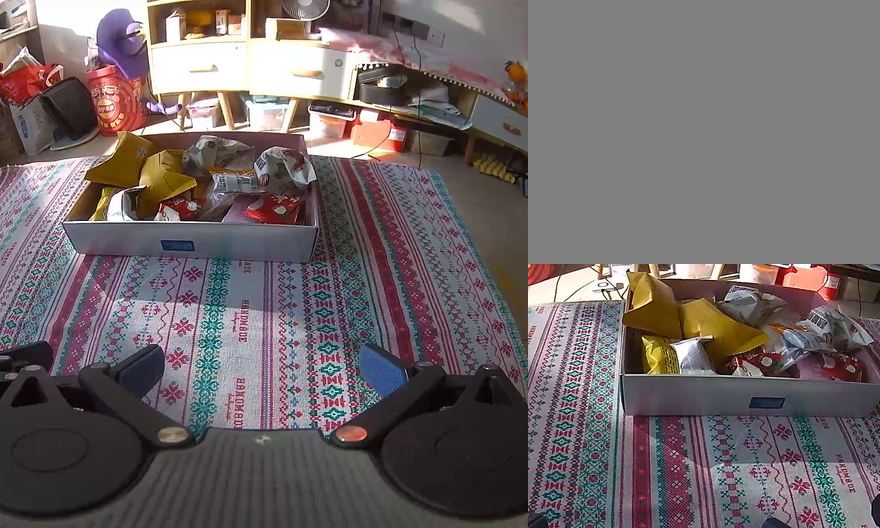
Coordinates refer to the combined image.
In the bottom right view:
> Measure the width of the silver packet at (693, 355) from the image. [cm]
2.5 centimeters
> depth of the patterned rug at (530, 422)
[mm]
290 millimeters
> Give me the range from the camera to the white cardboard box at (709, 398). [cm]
27.4 centimeters
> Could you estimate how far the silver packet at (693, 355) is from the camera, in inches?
10.7 inches
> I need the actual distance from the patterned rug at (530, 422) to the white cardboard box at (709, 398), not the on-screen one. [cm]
16.1 centimeters
